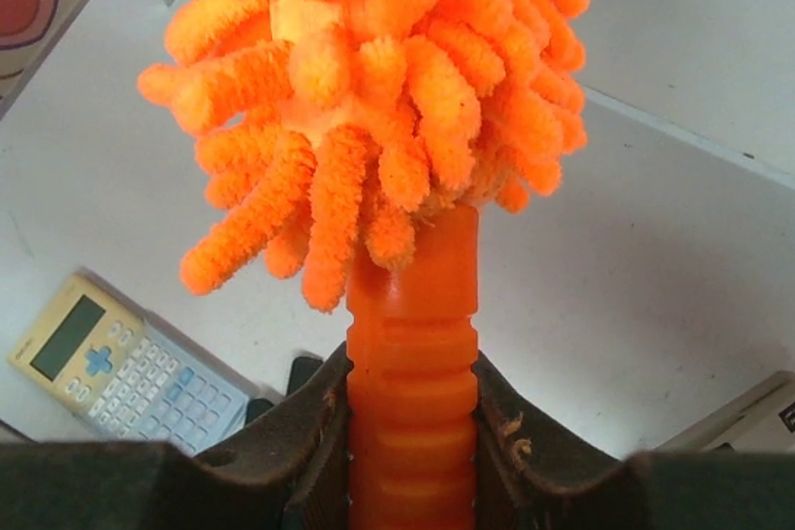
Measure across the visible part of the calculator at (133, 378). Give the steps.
True size ~ 8.2 cm
Opposite edges: (96, 430), (171, 327)
Size in the image = sqrt((171 - 96)**2 + (430 - 327)**2) = 127 px
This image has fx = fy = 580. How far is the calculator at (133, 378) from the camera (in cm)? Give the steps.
Depth = focal length * true size / size in the image = 580 * 8.2 / 127 = 37.4 cm
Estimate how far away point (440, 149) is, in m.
0.085
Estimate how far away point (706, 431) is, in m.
0.372
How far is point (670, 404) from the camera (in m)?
0.388
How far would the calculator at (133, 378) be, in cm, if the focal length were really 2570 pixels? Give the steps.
Depth = focal length * true size / size in the image = 2570 * 8.2 / 127 = 165.9 cm
